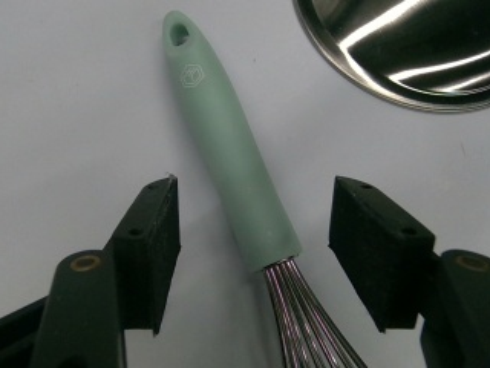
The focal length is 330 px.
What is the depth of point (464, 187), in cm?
16.0
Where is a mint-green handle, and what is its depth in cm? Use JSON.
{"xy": [215, 117], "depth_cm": 13.6}
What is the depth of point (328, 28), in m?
0.173
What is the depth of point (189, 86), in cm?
14.1
